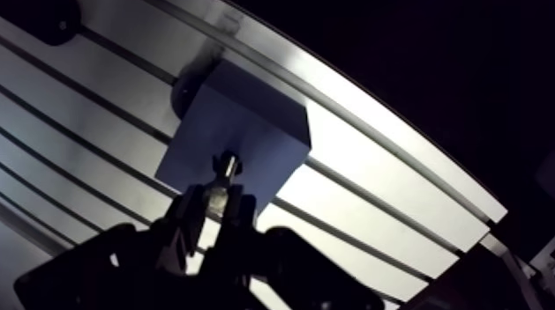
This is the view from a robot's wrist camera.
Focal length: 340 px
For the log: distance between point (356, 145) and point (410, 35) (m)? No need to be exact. 0.71 metres
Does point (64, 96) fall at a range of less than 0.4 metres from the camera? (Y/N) Y
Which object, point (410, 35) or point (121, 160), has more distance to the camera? Point (410, 35)
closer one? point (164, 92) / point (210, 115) Point (210, 115)
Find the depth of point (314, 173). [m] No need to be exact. 0.29 metres
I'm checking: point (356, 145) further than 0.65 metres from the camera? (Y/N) N
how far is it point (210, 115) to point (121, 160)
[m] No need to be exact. 0.15 metres
